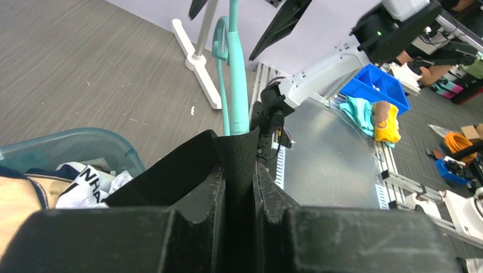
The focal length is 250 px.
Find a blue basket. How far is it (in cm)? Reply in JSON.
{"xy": [451, 177], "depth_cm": 264.8}
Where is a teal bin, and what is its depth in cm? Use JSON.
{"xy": [82, 144], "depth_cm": 43.0}
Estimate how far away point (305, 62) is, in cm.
87.1
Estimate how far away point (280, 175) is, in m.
0.65
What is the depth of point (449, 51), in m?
1.04
